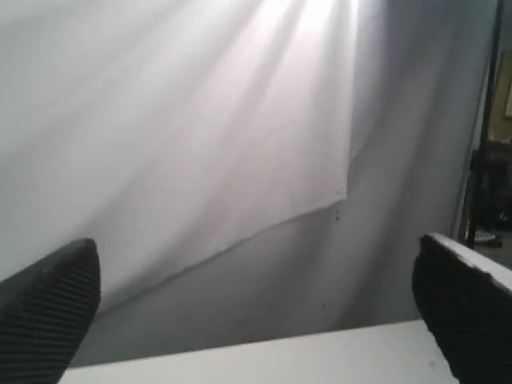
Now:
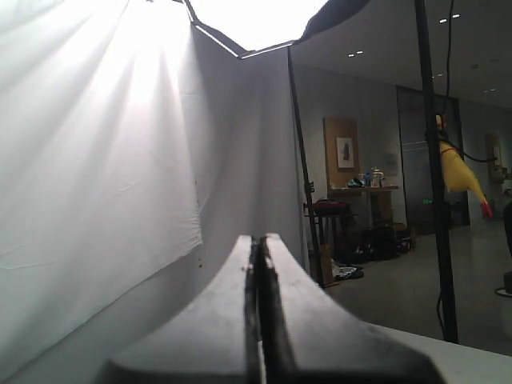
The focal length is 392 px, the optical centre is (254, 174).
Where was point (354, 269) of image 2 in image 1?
[493, 236]
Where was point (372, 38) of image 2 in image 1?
out of view
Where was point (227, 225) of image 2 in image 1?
[375, 181]
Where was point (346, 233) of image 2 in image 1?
[492, 193]
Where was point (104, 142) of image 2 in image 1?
[265, 74]
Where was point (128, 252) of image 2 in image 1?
[270, 193]
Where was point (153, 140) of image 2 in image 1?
[315, 76]
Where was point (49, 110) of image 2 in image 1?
[218, 32]
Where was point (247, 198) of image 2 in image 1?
[405, 154]
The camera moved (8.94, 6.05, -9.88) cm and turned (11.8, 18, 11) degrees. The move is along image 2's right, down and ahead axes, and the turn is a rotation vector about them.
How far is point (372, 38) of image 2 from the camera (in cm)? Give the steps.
Same point in image 1: out of view, so can't triangulate
Depth by eye ≈ 454.2 cm
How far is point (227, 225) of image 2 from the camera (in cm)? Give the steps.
Same point in image 1: (375, 181)
Lens distortion: small
Corrected for the turn = (375, 181) rotated by (-11.8, -18, -11) degrees = (256, 250)
Disparity in x = 256 − 227 = 29 px
Pixels from centre = 256 − 254 = 2 px
Depth = (focal length × move right − pixels from centre × move ahead) / disparity = (392 × 8.94 − 2 × (-9.88)) / 29 = (3504.48 − (-19.76)) / 29 = 3524.24 / 29 = 121.5 cm
